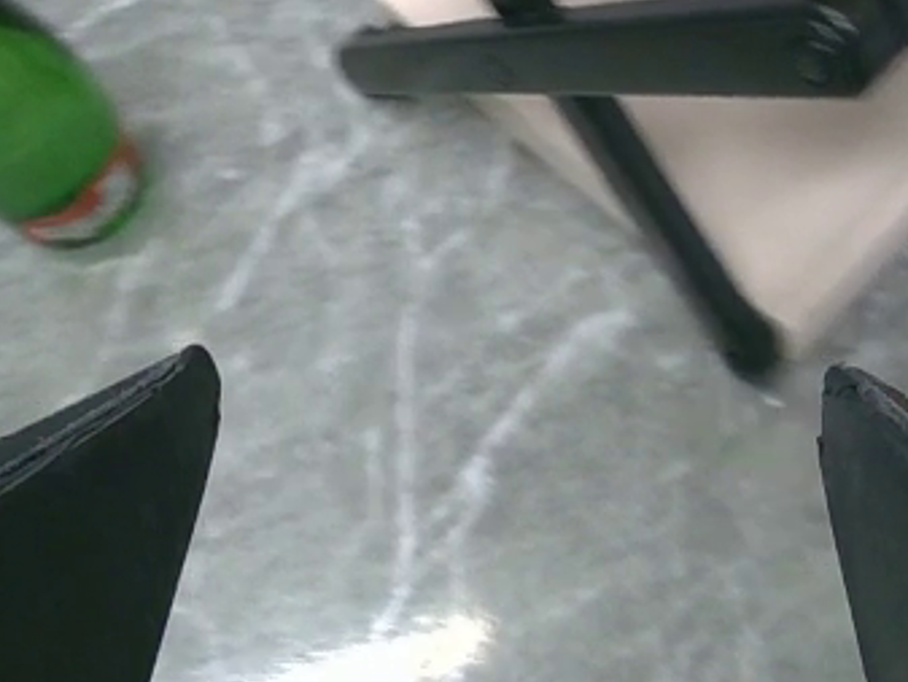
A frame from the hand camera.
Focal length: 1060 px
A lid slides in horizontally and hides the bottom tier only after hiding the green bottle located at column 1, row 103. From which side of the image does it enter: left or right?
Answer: left
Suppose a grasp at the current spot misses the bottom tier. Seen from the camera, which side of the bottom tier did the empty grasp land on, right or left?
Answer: left
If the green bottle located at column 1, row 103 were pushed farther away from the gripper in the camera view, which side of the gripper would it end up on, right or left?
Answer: left
